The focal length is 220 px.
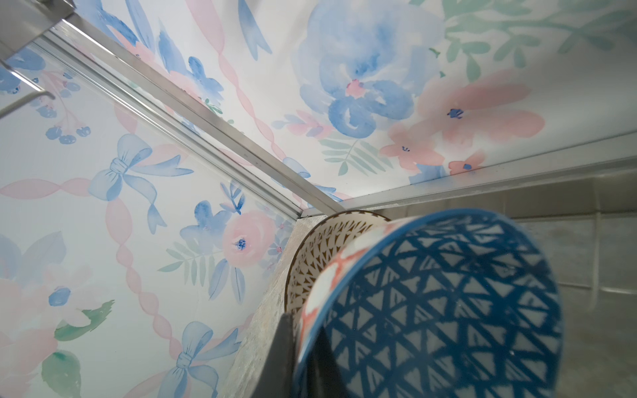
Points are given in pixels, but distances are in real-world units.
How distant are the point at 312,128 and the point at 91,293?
0.498m

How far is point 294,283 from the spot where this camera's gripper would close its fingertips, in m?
0.047

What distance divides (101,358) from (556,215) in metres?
0.667

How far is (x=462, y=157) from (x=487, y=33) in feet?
0.389

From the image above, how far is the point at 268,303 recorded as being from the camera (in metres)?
0.454

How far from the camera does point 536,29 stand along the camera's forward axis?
146 mm

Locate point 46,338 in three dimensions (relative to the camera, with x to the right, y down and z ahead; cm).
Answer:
(-44.1, 22.7, 38.4)

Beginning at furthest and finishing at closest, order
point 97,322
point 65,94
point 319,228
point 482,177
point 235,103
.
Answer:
point 65,94 > point 97,322 > point 235,103 > point 482,177 > point 319,228

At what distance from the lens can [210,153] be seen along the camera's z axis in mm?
533

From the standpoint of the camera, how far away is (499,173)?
22.4cm

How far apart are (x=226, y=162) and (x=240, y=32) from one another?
1.073 ft

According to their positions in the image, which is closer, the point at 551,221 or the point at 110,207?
the point at 551,221

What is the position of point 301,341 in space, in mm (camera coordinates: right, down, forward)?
(0, 41, 68)

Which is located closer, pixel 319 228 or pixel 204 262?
pixel 319 228

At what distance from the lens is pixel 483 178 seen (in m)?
0.236

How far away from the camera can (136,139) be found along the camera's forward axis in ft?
1.613

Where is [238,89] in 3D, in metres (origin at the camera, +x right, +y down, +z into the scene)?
(-0.095, -0.154, 0.334)

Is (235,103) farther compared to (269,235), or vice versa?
(269,235)

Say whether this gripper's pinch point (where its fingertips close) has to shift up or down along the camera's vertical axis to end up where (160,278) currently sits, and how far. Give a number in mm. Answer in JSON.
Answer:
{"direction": "down", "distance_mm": 108}

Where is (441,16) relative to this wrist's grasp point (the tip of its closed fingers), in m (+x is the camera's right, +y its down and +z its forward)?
(0.104, -0.176, 0.069)

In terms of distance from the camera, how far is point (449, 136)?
9.22 inches

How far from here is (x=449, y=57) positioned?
0.181 meters

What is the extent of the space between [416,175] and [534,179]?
0.400 feet

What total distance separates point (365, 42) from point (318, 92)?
7.8 centimetres

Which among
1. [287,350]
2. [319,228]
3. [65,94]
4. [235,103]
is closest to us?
[287,350]

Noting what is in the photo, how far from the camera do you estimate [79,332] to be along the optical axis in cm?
40.5

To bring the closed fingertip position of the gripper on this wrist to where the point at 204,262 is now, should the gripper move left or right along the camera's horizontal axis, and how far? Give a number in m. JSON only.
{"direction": "left", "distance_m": 0.224}
